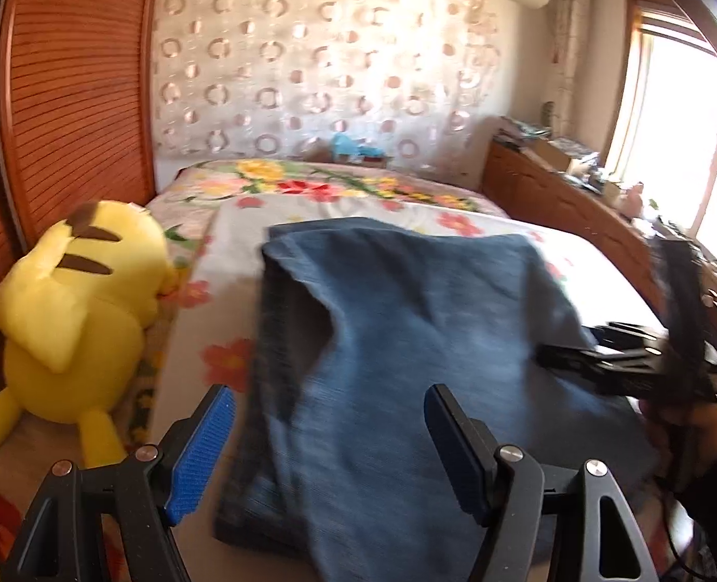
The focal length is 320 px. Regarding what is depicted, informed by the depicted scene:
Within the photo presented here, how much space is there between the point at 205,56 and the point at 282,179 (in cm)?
115.6

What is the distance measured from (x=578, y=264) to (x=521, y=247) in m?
0.27

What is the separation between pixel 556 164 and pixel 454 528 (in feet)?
6.68

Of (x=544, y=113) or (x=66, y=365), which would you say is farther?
(x=544, y=113)

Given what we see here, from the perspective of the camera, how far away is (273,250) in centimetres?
19.3

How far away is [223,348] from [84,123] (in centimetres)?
80.9

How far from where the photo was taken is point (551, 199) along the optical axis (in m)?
1.57

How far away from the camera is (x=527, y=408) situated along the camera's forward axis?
0.550ft

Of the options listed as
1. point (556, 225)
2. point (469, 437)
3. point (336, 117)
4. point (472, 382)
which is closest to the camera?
point (469, 437)

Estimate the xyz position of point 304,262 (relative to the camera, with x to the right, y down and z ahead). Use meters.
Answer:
(-0.032, -0.017, 0.192)

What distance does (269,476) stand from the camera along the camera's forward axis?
0.11 m

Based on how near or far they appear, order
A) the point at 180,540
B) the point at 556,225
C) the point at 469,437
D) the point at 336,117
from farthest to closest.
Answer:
the point at 336,117 → the point at 556,225 → the point at 180,540 → the point at 469,437

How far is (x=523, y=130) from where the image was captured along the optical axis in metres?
1.75

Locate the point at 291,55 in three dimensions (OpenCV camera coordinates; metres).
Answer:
(-0.352, -1.410, 1.513)

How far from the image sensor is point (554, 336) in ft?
0.68

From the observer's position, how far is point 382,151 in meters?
1.94

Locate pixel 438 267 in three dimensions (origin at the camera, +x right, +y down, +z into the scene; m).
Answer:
(0.057, -0.017, 0.225)

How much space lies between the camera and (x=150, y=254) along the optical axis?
458mm

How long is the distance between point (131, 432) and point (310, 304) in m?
0.37

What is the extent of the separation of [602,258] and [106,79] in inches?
50.07

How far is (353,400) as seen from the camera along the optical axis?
155 millimetres

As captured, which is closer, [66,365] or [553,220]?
[66,365]

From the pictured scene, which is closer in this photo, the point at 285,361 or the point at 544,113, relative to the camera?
the point at 285,361
